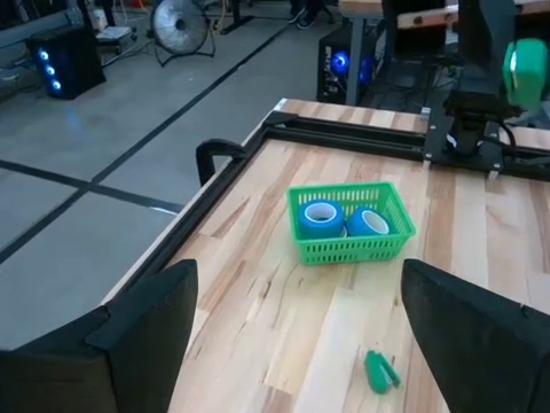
**Would you mind estimating how wide the green basket is?**
15.1 centimetres.

**Depth of the green basket from the viewer?**
54.1 centimetres.

